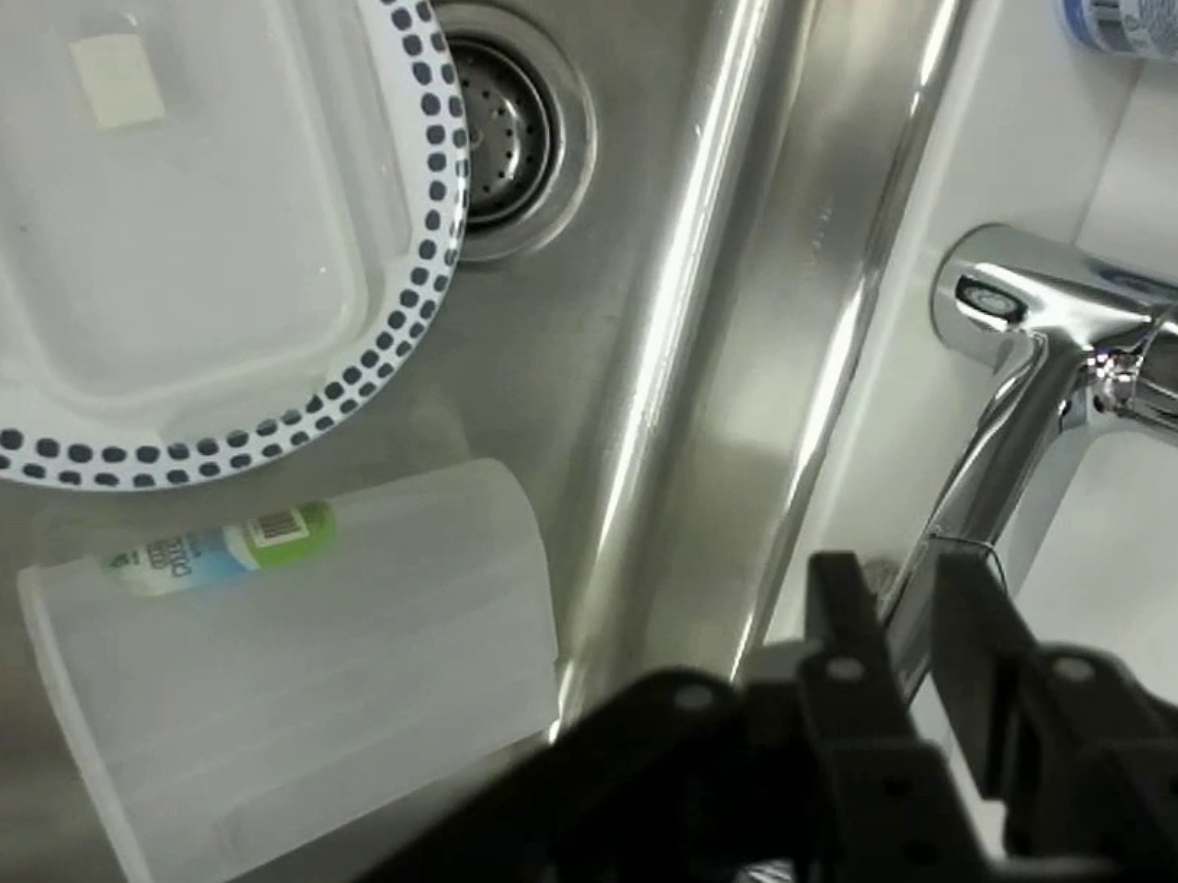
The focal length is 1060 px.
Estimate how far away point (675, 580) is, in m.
0.579
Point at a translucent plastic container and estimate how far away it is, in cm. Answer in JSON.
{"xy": [295, 656], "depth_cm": 45.1}
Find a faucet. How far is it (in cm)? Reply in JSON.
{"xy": [1123, 350], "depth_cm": 38.6}
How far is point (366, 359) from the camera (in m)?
0.479
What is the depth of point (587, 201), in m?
0.510
